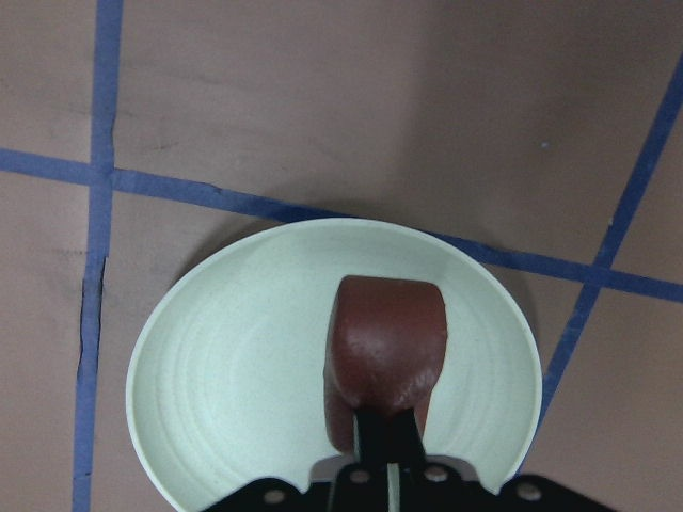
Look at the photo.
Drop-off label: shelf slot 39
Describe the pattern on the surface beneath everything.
Dark blue strips cross each other to form a grid on the brownish surface.

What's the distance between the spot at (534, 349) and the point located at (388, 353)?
Approximately 12.1 centimeters

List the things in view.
A pale plate, a reddish-brown object, a black gripper and a brownish surface with blue strips are in view.

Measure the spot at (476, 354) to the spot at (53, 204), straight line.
Approximately 21.4 centimeters

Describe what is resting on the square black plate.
The plate is actually round and pale, and a reddish-brown object is on it.

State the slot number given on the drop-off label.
The drop-off label gives slot 39.

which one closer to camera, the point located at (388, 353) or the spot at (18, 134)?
The point located at (388, 353)

